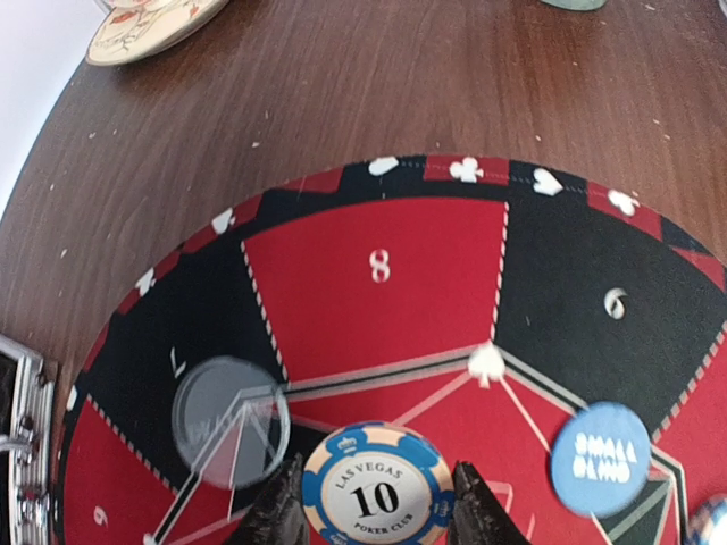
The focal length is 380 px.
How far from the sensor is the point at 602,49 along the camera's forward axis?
0.195 meters

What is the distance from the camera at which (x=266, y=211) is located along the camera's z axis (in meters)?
0.192

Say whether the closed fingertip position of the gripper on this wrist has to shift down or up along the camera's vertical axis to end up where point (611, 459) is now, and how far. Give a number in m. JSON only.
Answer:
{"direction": "down", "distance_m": 0.022}

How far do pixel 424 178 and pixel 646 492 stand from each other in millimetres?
184

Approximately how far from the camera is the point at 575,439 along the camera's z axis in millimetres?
136

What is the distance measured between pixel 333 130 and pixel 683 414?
23.4 centimetres

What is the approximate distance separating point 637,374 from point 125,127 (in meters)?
0.374

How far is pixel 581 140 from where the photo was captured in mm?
178

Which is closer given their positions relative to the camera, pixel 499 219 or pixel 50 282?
pixel 499 219

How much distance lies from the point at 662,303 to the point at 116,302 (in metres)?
0.299

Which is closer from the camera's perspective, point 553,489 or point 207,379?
point 553,489

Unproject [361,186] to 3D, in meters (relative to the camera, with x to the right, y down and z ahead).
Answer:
(-0.006, -0.048, 0.187)

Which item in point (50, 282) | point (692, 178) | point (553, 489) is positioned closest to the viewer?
point (553, 489)

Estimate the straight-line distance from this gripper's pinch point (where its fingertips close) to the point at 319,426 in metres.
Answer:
0.070

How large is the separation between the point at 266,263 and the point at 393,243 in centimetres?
6.3

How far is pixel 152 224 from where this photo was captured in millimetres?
209

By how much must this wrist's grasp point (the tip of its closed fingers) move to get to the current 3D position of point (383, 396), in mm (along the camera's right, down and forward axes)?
(3, -5, 64)

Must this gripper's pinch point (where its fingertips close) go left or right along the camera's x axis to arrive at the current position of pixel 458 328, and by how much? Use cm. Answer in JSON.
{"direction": "right", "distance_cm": 3.5}

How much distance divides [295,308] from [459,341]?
0.075 meters

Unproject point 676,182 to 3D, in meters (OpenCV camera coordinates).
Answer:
(0.168, -0.056, 0.162)

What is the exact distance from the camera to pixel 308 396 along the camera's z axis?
0.162m

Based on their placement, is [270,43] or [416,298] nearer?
[416,298]

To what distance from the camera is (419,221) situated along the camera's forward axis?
0.580 feet

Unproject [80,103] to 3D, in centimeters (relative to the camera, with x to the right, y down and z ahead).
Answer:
(-29.9, -18.3, 28.0)

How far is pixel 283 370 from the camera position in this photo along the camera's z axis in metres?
0.167

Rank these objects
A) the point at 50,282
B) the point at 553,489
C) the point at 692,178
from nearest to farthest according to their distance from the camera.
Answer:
the point at 553,489
the point at 692,178
the point at 50,282

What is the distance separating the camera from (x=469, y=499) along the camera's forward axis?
0.075 m
